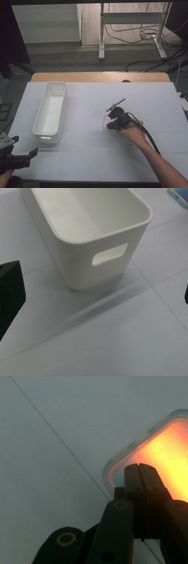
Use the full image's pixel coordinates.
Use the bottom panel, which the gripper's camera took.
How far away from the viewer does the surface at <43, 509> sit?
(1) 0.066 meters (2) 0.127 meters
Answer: 2
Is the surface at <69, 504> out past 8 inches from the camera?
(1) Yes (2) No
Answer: 2
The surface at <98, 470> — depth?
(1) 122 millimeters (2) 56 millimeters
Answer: 1
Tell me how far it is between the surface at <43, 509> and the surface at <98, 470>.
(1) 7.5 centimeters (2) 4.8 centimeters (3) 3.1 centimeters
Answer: 2
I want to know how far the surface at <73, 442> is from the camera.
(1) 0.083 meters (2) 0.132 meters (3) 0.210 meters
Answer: 2
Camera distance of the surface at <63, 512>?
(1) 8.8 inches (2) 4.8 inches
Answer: 2
